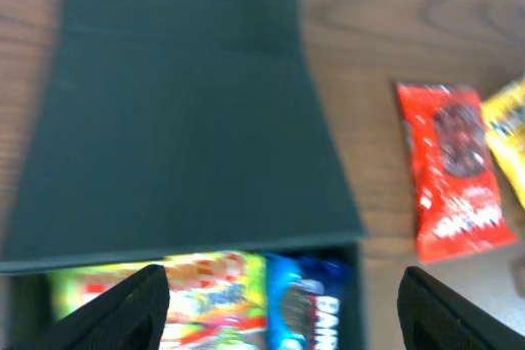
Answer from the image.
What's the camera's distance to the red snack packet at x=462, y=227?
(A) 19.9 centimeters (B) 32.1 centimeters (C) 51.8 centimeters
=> B
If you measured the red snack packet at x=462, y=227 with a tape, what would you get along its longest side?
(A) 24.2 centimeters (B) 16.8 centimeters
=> B
